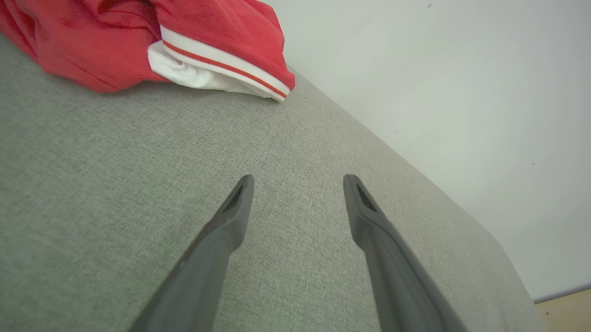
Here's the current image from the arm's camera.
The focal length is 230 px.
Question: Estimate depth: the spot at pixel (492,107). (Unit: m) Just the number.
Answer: 0.545

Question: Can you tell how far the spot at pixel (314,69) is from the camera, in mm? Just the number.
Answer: 551

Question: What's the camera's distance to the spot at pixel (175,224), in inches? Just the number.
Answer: 5.2

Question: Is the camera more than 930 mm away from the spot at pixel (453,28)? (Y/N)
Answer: N

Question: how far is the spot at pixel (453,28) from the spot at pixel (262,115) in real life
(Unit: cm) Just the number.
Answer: 49.9

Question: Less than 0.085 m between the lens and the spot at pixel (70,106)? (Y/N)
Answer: N

